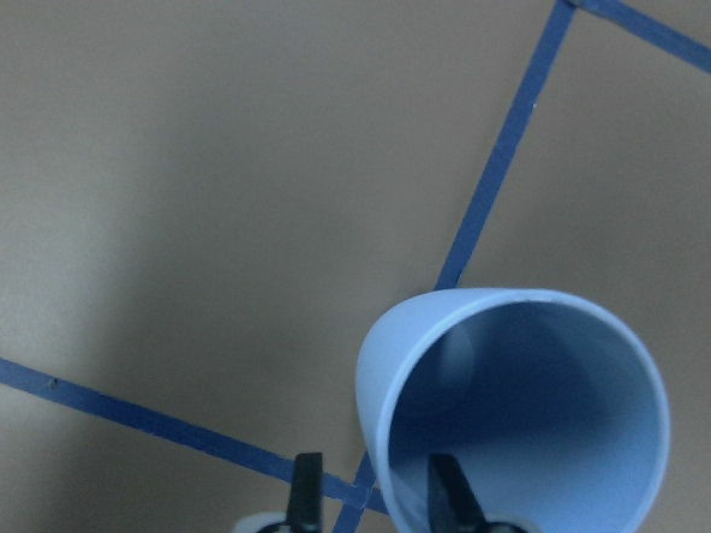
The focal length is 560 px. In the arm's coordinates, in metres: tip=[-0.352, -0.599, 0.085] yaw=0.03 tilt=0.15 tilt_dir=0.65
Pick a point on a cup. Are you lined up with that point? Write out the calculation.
Cup: pixel (529, 384)
Spot straight below the gripper: (374, 489)
Gap right in the picture ≈ 0.069 m
Gap up in the picture ≈ 0.019 m
Picture right, in the arm's axes = (cos(yaw), sin(yaw)) = (cos(0.03), sin(0.03)) = (1.000, 0.030)
Picture up, in the arm's axes = (-sin(yaw), cos(yaw)) = (-0.030, 1.000)
Move = gap right × picture right + gap up × picture up = 0.069 × (1.000, 0.030) + 0.019 × (-0.030, 1.000) = (0.068, 0.021) m
New position = tip + move = (-0.352, -0.599) + (0.068, 0.021) = (-0.284, -0.578) m
Distance to move = √(0.068² + 0.021²) = 0.071 m
Lined up (within 0.02 m)? 0.071 ≥ 0.02, so no
